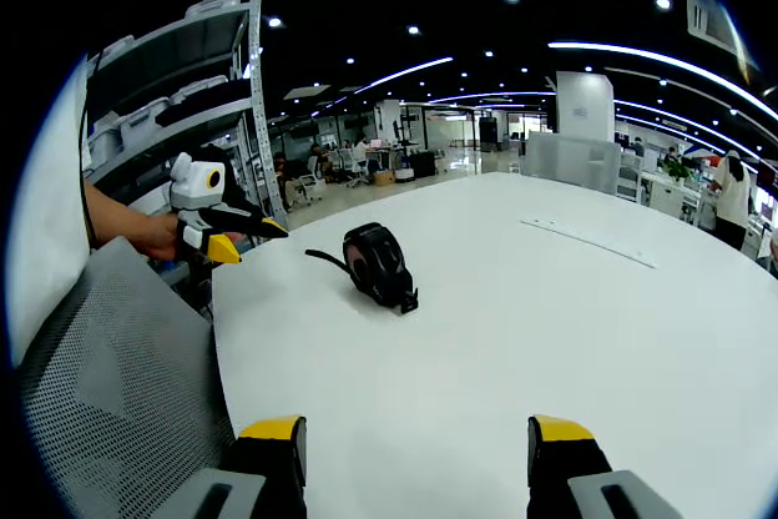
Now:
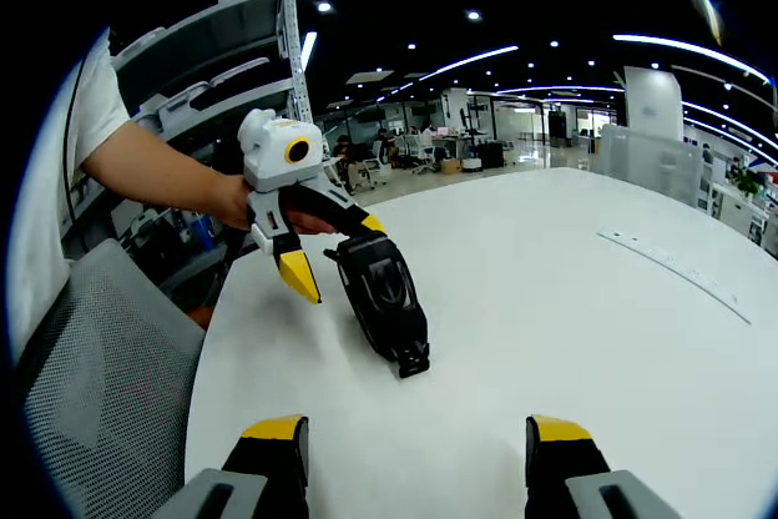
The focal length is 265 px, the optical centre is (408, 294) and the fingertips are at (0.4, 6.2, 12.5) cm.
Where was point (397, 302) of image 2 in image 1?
[394, 265]
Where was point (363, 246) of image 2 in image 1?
[370, 231]
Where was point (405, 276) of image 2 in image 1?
[398, 249]
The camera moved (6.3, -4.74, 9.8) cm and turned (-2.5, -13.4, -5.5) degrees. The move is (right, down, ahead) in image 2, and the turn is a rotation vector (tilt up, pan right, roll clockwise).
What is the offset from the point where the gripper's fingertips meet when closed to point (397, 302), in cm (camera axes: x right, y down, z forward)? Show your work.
Same point in image 1: (394, 265)
Lens distortion: small
With the camera's turn undone = (394, 265) rotated by (2.5, 13.4, 5.5) degrees = (460, 254)
Parallax in x = 460 − 397 = 63 px
Pixels from centre = 460 − 408 = 52 px
Depth = (focal length × move right − pixels from centre × move ahead) / parallax = (265 × 6.3 − 52 × 9.8) / 63 = (1669.5 − 509.6) / 63 = 1159.9 / 63 = 18.4 cm
Right of the camera = (x − centre x) × depth / focal length = (397 − 408) × 18.4 / 265 = -0.8 cm
Down from the camera = (y − centre y) × depth / focal length = (302 − 294) × 18.4 / 265 = 0.6 cm
From the fingertips = (right, down, depth) − fingertips = (-0.8, 0.6, 18.4) − (0.4, 6.2, 12.5) = (-1.2, -5.6, 5.9) cm
Would the fingertips close on that exact spot? no
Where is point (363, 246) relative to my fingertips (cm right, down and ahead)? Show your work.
Same point in image 1: (370, 231)
Lens distortion: small
With the camera's turn undone = (370, 231) rotated by (2.5, 13.4, 5.5) degrees = (439, 218)
Parallax in x = 439 − 363 = 76 px
Pixels from centre = 439 − 408 = 31 px
Depth = (focal length × move right − pixels from centre × move ahead) / parallax = (265 × 6.3 − 31 × 9.8) / 76 = (1669.5 − 303.8) / 76 = 1365.7 / 76 = 18.0 cm
Right of the camera = (x − centre x) × depth / focal length = (363 − 408) × 18.0 / 265 = -3.1 cm
Down from the camera = (y − centre y) × depth / focal length = (246 − 294) × 18.0 / 265 = -3.3 cm
From the fingertips = (right, down, depth) − fingertips = (-3.1, -3.3, 18.0) − (0.4, 6.2, 12.5) = (-3.5, -9.5, 5.5) cm
Would the fingertips close on that exact spot? no
